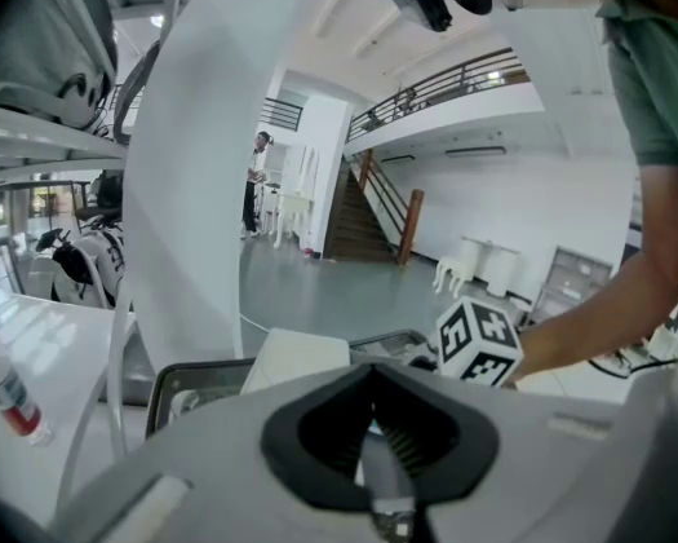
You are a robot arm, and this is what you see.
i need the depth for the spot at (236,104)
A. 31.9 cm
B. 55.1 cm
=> A
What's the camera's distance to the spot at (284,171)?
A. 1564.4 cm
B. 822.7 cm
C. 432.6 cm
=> C
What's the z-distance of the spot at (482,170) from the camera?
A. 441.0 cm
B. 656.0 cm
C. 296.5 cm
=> C
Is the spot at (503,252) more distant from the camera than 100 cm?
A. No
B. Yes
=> B
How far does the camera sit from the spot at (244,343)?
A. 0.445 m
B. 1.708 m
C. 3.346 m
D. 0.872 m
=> D
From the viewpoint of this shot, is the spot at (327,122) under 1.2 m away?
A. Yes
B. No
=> B
